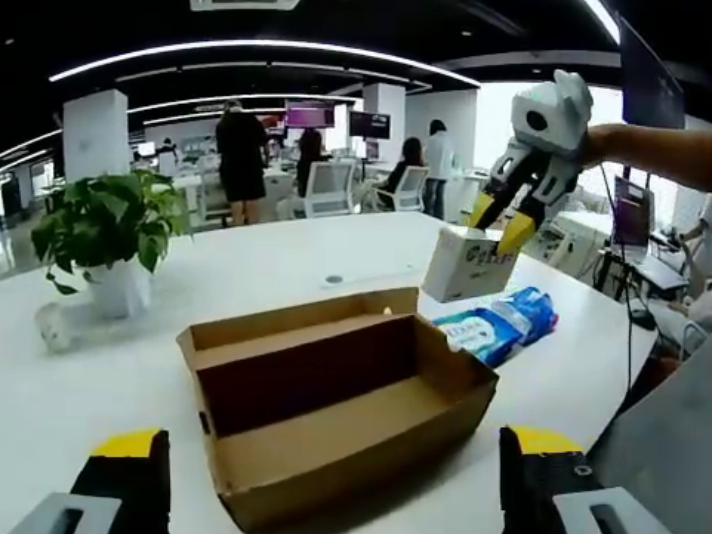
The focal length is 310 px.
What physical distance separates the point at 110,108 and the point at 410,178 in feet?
16.135

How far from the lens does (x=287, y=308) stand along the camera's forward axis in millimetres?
492

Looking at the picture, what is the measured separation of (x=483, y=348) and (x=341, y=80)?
23.842 ft

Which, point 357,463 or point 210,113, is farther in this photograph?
point 210,113

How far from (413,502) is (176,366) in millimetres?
384

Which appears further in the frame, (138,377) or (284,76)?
(284,76)

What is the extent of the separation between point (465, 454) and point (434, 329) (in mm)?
161

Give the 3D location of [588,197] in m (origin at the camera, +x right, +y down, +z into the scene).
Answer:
(3.541, -1.140, 3.713)

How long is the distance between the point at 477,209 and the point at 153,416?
460 mm

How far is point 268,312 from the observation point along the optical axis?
47.6 cm

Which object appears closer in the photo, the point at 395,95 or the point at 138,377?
the point at 138,377

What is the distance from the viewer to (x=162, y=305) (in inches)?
22.48

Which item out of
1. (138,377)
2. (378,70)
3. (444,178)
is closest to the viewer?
(138,377)

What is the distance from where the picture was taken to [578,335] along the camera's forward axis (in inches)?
20.64

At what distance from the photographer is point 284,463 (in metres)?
0.276

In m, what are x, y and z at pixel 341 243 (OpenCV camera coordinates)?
(-0.046, -0.074, 0.972)

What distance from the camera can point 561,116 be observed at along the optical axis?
0.217m

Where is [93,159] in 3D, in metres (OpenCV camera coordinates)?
(-4.201, -1.911, 3.539)

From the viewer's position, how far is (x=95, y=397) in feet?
1.017

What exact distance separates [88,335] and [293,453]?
500mm

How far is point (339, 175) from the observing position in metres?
2.825

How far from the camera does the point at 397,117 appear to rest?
645.0 cm

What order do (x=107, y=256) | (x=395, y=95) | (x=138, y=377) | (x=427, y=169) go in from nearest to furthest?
(x=138, y=377) < (x=107, y=256) < (x=427, y=169) < (x=395, y=95)
